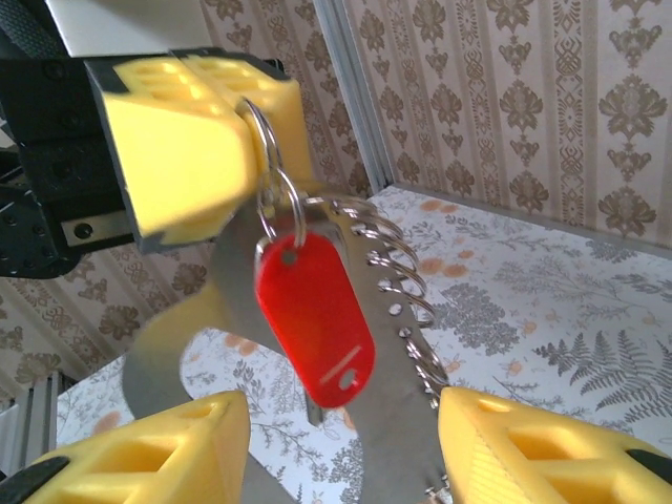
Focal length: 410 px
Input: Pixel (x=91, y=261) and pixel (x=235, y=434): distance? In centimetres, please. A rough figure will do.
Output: 71
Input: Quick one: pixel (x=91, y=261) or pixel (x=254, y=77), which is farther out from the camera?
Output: pixel (x=91, y=261)
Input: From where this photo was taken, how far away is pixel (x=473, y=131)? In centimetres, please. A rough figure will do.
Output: 67
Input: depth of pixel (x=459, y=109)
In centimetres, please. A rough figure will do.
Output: 67
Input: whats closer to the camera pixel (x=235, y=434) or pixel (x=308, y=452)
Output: pixel (x=235, y=434)
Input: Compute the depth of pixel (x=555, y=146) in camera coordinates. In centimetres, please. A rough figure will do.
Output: 56
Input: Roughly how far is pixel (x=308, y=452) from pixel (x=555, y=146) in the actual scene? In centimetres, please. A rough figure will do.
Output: 50
